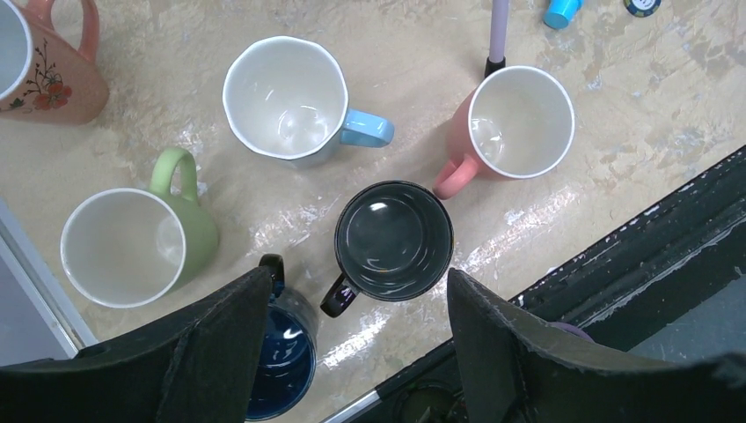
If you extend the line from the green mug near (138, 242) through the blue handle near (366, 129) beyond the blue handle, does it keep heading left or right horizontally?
right
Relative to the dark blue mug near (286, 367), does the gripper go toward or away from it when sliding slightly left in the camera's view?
toward
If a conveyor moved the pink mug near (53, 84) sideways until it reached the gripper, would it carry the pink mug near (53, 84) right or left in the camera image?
right
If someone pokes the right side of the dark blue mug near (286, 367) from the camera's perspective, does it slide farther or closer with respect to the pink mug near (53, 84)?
closer
